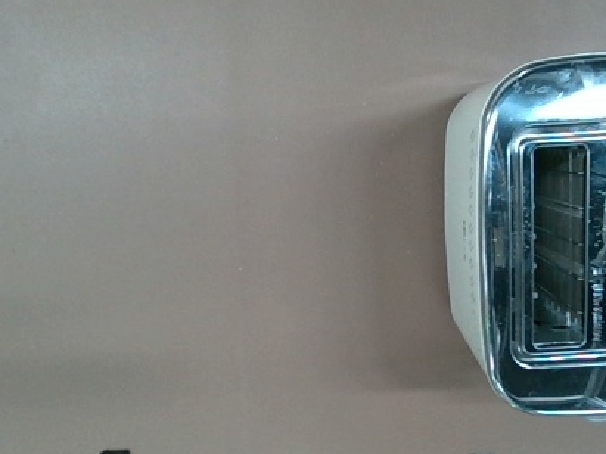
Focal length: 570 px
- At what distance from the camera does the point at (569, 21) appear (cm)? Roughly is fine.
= 52
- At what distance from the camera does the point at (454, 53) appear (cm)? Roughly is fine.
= 53
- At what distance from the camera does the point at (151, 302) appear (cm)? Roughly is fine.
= 59
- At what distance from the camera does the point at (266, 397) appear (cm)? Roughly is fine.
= 59
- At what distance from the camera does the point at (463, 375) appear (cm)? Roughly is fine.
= 57
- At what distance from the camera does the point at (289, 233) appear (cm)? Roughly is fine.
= 57
